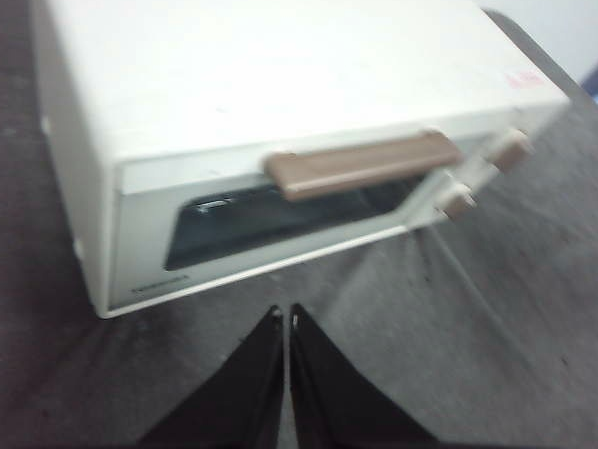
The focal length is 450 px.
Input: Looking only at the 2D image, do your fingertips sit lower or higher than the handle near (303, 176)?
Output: Lower
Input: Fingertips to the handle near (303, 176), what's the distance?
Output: Around 118 millimetres
